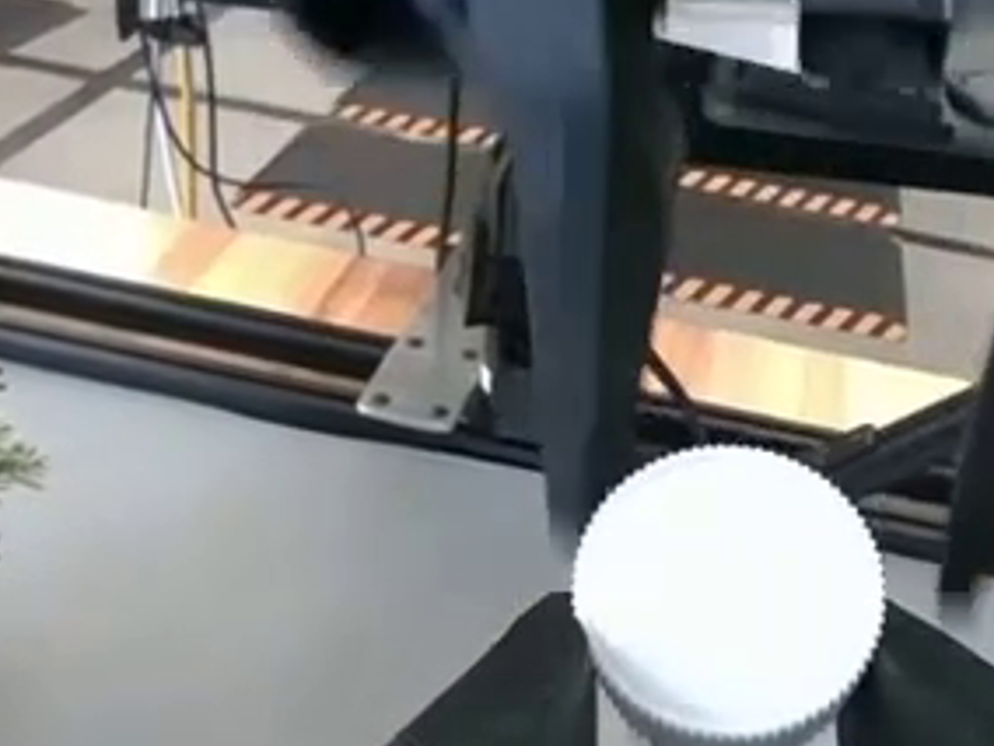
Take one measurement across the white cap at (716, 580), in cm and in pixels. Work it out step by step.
Physical size ≈ 2.6 cm
Edge pixels: (637, 474), (824, 724)
Size in pixels = √((824 − 637)² + (724 − 474)²) = 312 px
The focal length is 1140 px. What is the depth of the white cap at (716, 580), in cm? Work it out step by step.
Depth = focal length × physical size ÷ size in pixels = 1140 × 2.6 ÷ 312 = 9.5 cm
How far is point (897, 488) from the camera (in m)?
0.58
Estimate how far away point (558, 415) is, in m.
0.13
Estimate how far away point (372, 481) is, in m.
0.55
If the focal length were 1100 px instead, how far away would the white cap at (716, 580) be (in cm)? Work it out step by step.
Depth = focal length × physical size ÷ size in pixels = 1100 × 2.6 ÷ 312 = 9.2 cm
